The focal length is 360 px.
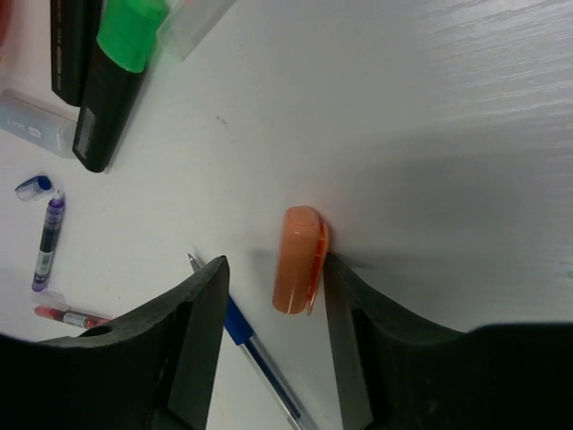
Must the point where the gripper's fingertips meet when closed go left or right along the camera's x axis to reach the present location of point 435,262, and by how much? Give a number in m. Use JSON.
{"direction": "right", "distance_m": 0.060}

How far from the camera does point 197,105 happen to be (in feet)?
0.54

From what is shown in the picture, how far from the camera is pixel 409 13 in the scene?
4.39 inches

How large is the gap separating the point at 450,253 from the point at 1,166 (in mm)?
330

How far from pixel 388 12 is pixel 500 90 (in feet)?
0.14

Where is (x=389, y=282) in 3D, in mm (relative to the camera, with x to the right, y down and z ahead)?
(41, 26, 143)

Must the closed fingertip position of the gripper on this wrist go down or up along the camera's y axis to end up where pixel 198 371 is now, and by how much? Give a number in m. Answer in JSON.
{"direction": "down", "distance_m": 0.024}

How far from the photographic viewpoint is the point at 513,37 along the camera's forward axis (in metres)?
0.10

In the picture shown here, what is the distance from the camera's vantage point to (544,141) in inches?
4.10

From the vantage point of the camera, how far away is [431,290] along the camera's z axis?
135 mm

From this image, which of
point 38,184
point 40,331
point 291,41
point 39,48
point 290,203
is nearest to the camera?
point 291,41

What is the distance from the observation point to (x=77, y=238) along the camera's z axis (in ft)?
0.84

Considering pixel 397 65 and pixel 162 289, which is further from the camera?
pixel 162 289

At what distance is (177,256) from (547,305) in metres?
0.17

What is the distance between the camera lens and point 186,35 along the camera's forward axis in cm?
15.5

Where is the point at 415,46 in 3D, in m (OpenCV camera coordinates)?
(0.041, -0.055, 0.113)

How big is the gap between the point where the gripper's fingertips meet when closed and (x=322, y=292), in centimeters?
2.8

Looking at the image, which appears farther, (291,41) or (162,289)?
(162,289)

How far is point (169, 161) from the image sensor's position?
185 mm

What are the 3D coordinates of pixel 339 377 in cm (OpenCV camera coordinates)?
(1.6, 4.9, 10.8)

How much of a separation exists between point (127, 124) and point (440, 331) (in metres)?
0.18

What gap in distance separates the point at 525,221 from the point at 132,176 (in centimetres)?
19.0

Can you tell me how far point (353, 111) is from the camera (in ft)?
0.42

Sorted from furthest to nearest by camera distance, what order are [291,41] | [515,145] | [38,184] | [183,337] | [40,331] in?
[40,331] > [38,184] > [291,41] > [515,145] > [183,337]

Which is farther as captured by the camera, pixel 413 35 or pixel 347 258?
pixel 347 258

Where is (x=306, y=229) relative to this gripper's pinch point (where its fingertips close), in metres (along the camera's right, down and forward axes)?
(0.012, -0.014, -0.010)

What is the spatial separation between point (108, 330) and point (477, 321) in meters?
0.12
